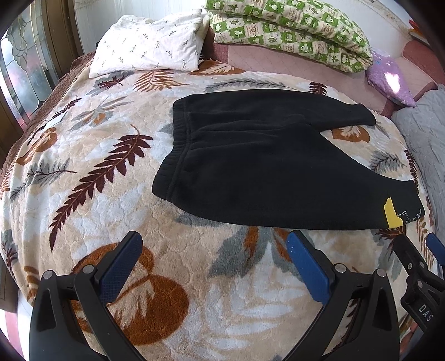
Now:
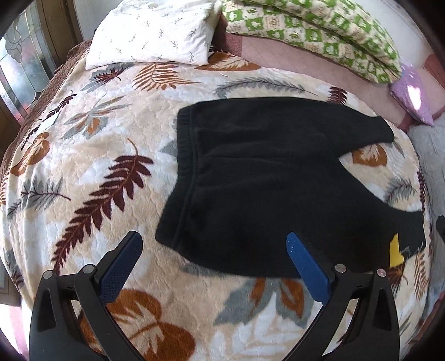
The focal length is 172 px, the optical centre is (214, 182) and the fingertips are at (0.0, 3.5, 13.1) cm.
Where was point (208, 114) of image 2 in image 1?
[199, 104]
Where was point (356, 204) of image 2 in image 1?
[341, 169]
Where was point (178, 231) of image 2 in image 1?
[173, 183]
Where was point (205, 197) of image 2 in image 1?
[196, 157]
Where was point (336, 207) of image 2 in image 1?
[320, 169]
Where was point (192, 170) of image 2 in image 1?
[186, 140]
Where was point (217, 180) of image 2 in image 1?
[207, 145]
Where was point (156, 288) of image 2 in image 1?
[150, 239]
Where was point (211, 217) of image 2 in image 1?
[202, 171]
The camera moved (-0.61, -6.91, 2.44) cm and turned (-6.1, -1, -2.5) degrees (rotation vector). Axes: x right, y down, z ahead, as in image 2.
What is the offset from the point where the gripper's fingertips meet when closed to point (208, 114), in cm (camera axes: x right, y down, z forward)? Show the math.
Match in image 1: (199, 104)
Lens distortion: too large to triangulate
Depth by eye: about 24.2 cm
Right of the camera: about -0.9 cm
Down from the camera: about -10.1 cm
Offset = (right, down, depth) - fingertips = (-0.9, -10.1, 24.2) - (0.0, 3.5, 13.1) = (-0.9, -13.6, 11.1) cm
Would closing now pinch that exact spot? no
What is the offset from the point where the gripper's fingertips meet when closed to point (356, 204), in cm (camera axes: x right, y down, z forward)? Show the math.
Match in image 1: (341, 169)
Lens distortion: too large to triangulate
Depth by eye: about 18.5 cm
Right of the camera: about 21.0 cm
Down from the camera: about 3.3 cm
Offset = (right, down, depth) - fingertips = (21.0, 3.3, 18.5) - (0.0, 3.5, 13.1) = (21.0, -0.2, 5.4) cm
Would closing now pinch that exact spot? no
